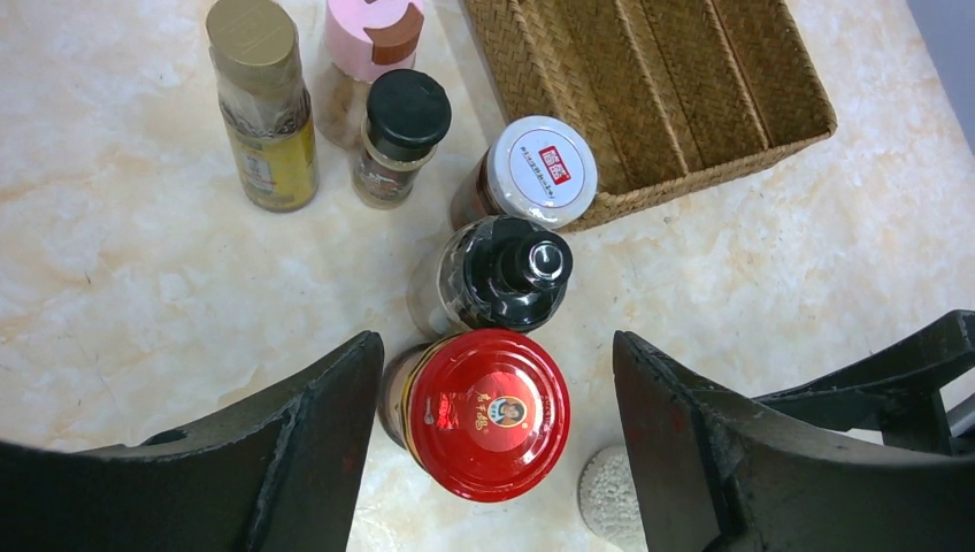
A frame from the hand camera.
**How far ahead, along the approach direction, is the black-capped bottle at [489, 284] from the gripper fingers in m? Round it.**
Approximately 0.06 metres.

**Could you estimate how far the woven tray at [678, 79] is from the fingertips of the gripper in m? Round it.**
Looks like 0.37 metres.

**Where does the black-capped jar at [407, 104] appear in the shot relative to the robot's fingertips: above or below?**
In the shot, the black-capped jar at [407, 104] is above the robot's fingertips.

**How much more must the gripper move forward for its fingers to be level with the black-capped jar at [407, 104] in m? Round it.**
0.13 metres more.

